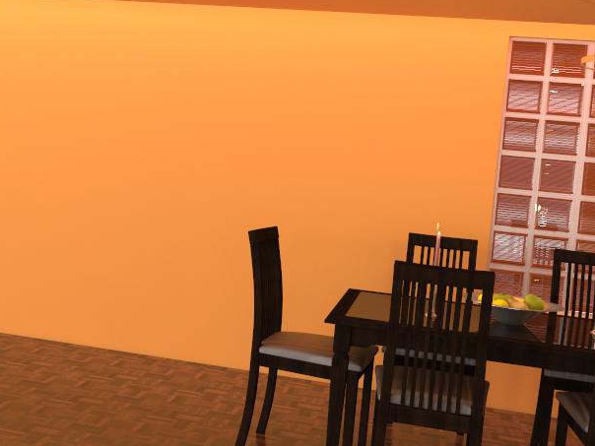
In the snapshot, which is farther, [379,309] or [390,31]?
[390,31]

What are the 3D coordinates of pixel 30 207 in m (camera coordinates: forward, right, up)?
(4.49, -1.40, 0.08)

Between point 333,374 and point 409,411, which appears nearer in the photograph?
point 409,411

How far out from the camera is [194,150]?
14.2 ft

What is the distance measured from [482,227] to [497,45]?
33.2 inches

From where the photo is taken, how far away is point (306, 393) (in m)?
4.06

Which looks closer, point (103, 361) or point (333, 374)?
point (333, 374)

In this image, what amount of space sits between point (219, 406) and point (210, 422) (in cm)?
24

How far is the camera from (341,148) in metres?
4.22

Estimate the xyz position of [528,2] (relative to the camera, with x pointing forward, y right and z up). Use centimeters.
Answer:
(324, 84, 81)

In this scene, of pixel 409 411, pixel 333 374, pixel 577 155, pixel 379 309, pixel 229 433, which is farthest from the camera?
pixel 577 155

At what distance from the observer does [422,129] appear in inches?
164

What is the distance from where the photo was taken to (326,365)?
3030 millimetres

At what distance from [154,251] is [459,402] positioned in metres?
2.19

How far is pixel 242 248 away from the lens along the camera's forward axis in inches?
170

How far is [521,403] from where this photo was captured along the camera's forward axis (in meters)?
4.16

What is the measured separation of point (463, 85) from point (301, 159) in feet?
2.73

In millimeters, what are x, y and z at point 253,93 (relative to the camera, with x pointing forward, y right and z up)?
(4271, -215, 640)

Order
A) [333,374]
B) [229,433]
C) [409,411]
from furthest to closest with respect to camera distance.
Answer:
[229,433] > [333,374] > [409,411]

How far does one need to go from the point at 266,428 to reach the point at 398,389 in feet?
3.18

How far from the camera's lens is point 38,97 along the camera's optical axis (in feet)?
14.6

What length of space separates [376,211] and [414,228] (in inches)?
7.6

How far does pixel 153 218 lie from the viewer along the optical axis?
4.39 metres
